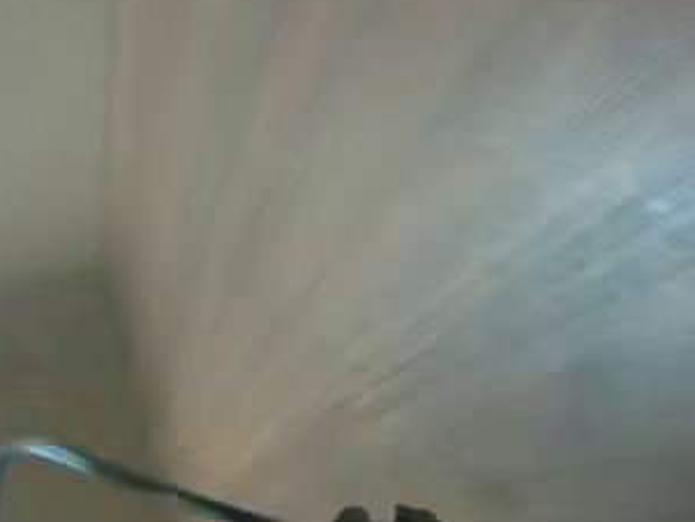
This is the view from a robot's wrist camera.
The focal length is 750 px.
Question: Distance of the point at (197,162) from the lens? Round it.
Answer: About 0.50 m

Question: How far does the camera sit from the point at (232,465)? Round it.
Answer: About 0.58 m

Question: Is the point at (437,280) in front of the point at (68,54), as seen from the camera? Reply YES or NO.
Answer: YES

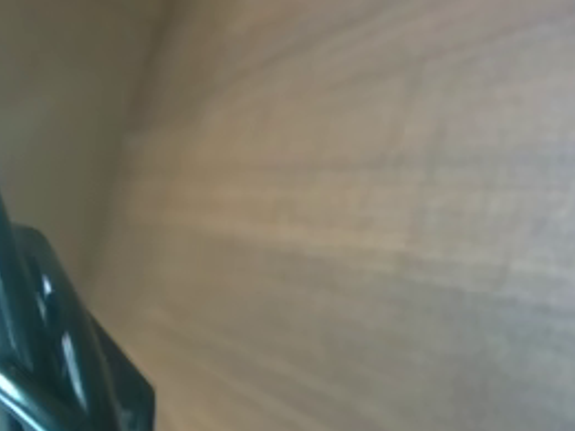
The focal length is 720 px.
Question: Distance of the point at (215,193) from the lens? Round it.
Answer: About 0.58 m

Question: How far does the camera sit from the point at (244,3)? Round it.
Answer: About 0.66 m

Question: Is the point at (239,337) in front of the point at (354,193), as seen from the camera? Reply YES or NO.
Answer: NO

